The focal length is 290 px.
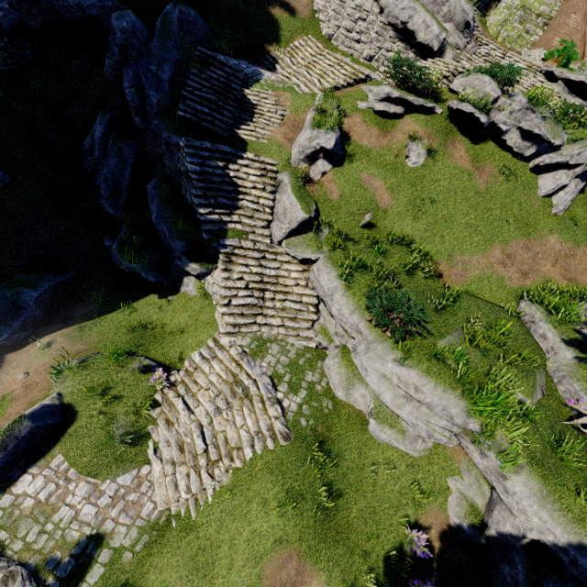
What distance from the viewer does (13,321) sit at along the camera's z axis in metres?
10.5

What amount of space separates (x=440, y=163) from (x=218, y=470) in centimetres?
1536

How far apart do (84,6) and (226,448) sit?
18764mm

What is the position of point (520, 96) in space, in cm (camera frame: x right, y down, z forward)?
(1006, -872, 1301)

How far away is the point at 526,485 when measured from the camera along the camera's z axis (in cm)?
675

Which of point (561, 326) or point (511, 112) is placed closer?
point (561, 326)

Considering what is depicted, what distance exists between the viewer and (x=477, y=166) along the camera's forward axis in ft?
46.0

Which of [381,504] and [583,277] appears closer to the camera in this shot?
[381,504]

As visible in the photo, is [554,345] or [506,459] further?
[554,345]

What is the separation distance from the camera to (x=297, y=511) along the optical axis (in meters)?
7.27

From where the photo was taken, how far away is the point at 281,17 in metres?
16.7

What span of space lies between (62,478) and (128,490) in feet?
5.53

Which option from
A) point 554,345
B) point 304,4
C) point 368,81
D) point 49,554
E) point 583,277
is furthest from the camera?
point 304,4

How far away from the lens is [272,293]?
38.0ft

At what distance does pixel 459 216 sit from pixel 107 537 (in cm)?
1667

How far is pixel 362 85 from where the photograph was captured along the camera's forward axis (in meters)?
14.5

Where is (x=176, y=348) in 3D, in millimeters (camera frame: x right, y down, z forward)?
(-4271, 2027, 10719)

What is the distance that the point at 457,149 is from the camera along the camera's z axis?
1404 cm

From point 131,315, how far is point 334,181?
10.3m

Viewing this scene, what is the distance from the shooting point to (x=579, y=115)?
1441 cm

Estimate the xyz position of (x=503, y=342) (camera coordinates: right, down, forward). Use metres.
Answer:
(6.81, 1.59, 9.49)

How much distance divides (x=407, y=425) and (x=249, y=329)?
5.94m

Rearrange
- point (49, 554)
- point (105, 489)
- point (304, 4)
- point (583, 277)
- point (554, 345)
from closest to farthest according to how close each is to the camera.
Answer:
1. point (49, 554)
2. point (105, 489)
3. point (554, 345)
4. point (583, 277)
5. point (304, 4)
